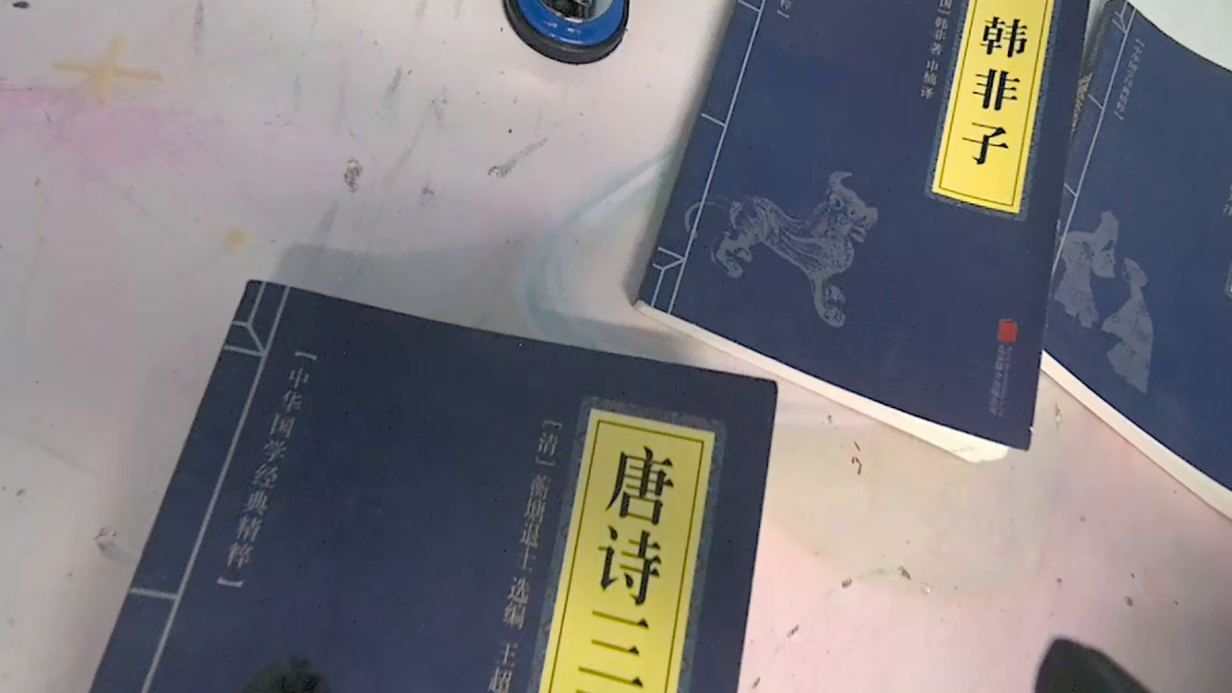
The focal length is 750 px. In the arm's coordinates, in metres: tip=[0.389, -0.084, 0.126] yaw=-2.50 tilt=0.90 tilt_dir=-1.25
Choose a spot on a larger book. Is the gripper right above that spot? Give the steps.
Larger book: pixel (456, 514)
Spot straight below the gripper: (545, 616)
Gap right in the picture ≈ -0.020 m
Gap up in the picture ≈ 0.020 m
Picture right, in the arm's axes = (cos(yaw), sin(yaw)) = (cos(-2.50), sin(-2.50)) = (-0.801, -0.598)
Picture up, in the arm's axes = (-sin(yaw), cos(yaw)) = (0.598, -0.801)
Move = gap right * picture right + gap up * picture up = -0.020 * (-0.801, -0.598) + 0.020 * (0.598, -0.801) = (0.028, -0.004) m
Target = tip + move = (0.389, -0.084) + (0.028, -0.004) = (0.417, -0.088) m
Distance to move = sqrt(0.028^2 + (-0.004)^2) = 0.028 m
Lined up (within 0.02 m)? 0.028 >= 0.02, so no
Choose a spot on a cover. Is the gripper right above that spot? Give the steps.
Cover: pixel (857, 231)
Spot straight below the gripper: (545, 616)
Gap right in the picture ≈ 0.103 m
Gap up in the picture ≈ 0.106 m
Picture right, in the arm's axes = (cos(yaw), sin(yaw)) = (cos(-2.50), sin(-2.50)) = (-0.801, -0.598)
Picture up, in the arm's axes = (-sin(yaw), cos(yaw)) = (0.598, -0.801)
Move = gap right * picture right + gap up * picture up = 0.103 * (-0.801, -0.598) + 0.106 * (0.598, -0.801) = (-0.019, -0.147) m
Target = tip + move = (0.389, -0.084) + (-0.019, -0.147) = (0.370, -0.231) m
Distance to move = sqrt((-0.019)^2 + (-0.147)^2) = 0.148 m
Lined up (within 0.02 m)? 0.148 >= 0.02, so no
